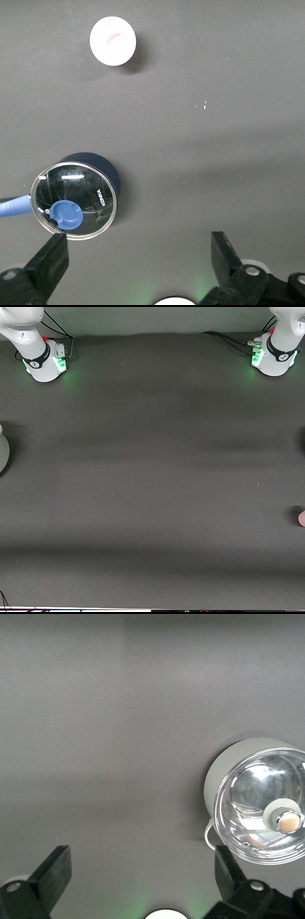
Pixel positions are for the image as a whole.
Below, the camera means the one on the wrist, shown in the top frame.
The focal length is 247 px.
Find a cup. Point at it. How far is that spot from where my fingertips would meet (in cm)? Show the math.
Where the fingertips would meet: at (140, 248), depth ~ 16.4 cm
Cup: at (114, 41), depth ~ 41.4 cm
Ahead = object depth - fingertip depth = 41.4 - 16.4 = 25.0 cm
Right of the fingertips ~ -6.0 cm
Down from the fingertips ~ -25.5 cm
Straight-line distance = sqrt(ahead**2 + right**2 + down**2) = sqrt(25.0**2 + (-6.0)**2 + (-25.5)**2) = 36.2 cm
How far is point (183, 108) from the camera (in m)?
0.517
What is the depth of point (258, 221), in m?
0.590
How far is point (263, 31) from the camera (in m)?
0.472
